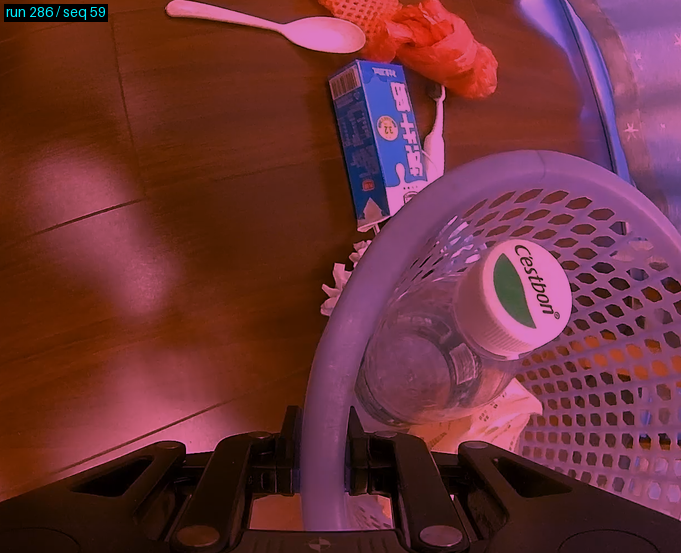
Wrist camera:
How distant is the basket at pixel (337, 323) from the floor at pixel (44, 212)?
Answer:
20.1 centimeters.
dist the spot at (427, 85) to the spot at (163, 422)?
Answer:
36.7 centimeters.
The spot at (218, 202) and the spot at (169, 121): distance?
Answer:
6.5 centimeters.
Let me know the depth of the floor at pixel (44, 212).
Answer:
19.9 centimeters.
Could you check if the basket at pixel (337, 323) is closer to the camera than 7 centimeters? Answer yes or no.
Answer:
No.
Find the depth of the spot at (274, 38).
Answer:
28.4 centimeters.
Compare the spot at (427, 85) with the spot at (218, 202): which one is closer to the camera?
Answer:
The spot at (218, 202).
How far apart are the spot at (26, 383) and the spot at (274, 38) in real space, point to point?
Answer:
29.8 centimeters.
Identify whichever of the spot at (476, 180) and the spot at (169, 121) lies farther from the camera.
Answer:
The spot at (169, 121).
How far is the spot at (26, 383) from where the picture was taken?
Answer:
18.9 centimeters.
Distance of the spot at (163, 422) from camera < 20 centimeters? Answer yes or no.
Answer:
No.
